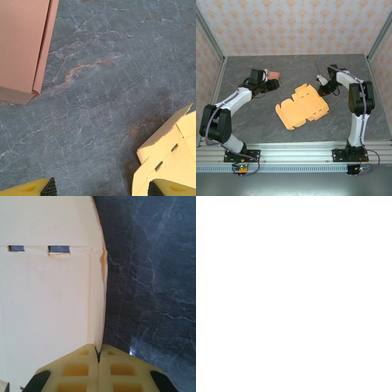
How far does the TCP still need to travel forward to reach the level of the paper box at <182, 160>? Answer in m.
0.182 m.

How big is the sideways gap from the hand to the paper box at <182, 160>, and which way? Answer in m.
Right: 0.128 m.

